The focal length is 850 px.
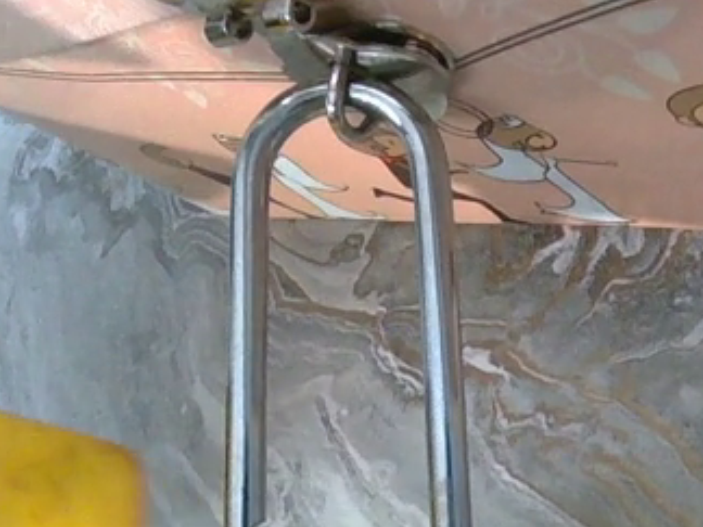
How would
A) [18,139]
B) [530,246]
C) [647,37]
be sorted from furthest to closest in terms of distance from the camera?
[18,139] > [530,246] > [647,37]

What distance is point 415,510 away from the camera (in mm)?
142

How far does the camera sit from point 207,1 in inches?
3.55

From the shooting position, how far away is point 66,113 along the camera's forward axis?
0.535ft

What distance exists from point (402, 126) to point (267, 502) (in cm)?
10.1

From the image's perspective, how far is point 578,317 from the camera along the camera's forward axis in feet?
0.434

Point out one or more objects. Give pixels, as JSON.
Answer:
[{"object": "small metal hasp ring", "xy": [330, 53]}]

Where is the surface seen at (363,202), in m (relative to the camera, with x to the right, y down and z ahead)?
(0.003, -0.011, 0.164)

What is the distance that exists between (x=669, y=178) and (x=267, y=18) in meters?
0.055

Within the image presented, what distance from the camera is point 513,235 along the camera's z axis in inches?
5.83

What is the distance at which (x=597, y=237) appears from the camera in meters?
0.135

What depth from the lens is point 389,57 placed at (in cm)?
8.6

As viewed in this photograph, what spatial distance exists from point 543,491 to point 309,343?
66 mm

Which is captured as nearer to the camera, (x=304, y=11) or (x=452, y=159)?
(x=304, y=11)

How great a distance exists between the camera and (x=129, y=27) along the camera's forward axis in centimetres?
11.0

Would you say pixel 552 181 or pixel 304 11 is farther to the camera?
pixel 552 181

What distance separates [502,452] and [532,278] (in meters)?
0.030

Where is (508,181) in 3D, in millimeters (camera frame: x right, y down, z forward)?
(23, -12, 125)
